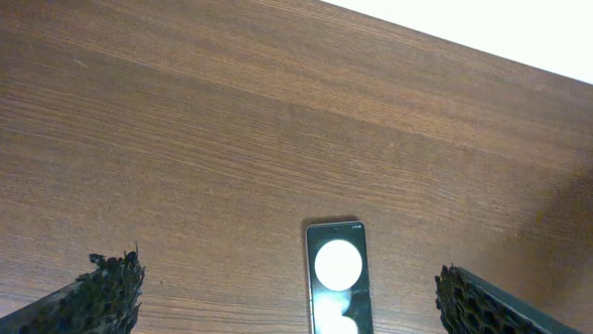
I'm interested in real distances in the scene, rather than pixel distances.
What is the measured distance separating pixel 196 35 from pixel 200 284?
0.944ft

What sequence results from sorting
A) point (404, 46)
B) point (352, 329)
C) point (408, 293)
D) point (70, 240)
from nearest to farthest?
point (70, 240) → point (352, 329) → point (408, 293) → point (404, 46)

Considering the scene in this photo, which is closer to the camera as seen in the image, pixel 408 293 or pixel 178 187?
pixel 178 187

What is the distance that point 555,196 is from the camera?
17.66 inches

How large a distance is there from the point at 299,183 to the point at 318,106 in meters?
0.099

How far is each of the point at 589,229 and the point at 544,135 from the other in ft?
0.473

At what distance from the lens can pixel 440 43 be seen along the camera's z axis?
0.449 m

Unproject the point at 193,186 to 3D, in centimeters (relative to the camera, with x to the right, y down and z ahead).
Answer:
(-11.5, 2.2, 35.9)

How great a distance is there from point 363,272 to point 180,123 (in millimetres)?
272

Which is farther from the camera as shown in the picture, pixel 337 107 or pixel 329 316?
pixel 337 107

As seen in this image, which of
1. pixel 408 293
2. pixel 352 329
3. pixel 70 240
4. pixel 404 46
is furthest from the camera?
pixel 404 46

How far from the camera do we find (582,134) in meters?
0.473

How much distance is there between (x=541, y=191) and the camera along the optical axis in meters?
0.446

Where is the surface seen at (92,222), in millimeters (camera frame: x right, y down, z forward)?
(-213, 58, 335)

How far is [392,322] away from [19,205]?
0.425 metres

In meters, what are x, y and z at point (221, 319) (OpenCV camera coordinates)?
(-0.081, 0.164, 0.344)

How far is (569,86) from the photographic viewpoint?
48.1cm

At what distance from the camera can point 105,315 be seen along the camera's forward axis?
0.079 m

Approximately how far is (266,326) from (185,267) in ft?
0.359

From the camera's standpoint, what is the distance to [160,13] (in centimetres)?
38.1

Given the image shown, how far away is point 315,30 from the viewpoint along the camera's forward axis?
0.416 metres

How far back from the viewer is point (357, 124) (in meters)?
0.408

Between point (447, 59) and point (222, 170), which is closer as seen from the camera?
point (222, 170)
